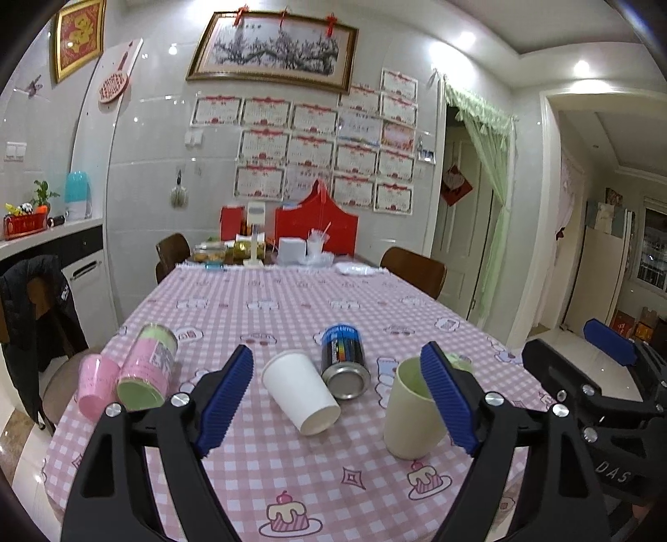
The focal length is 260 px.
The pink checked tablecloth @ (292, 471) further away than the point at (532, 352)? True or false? true
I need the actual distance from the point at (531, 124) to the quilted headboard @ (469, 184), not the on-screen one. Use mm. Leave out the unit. not in this picture
